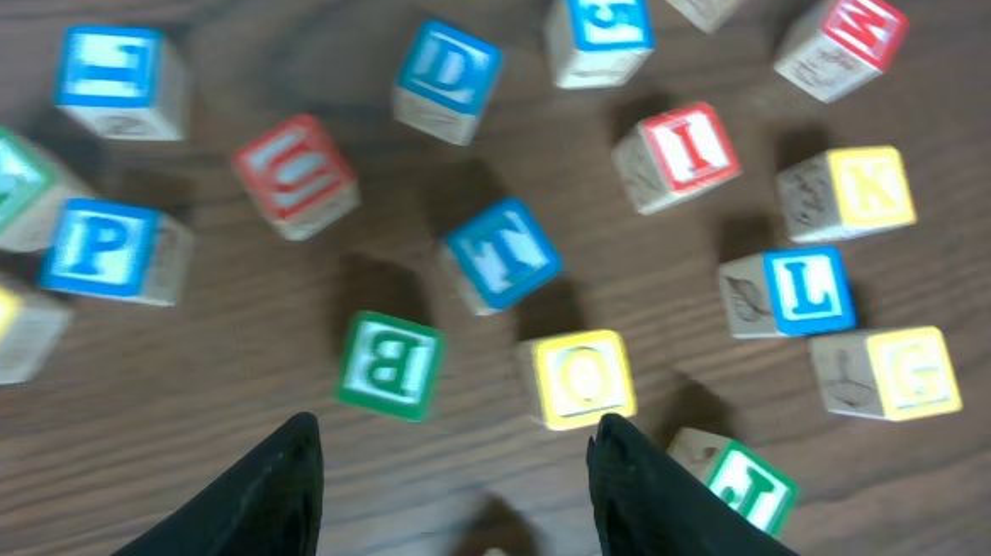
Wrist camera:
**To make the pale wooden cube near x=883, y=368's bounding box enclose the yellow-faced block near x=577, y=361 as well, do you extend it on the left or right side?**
Left

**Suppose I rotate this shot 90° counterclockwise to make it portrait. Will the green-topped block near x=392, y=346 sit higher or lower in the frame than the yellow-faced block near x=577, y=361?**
Lower

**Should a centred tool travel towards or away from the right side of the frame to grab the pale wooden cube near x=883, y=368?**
Towards

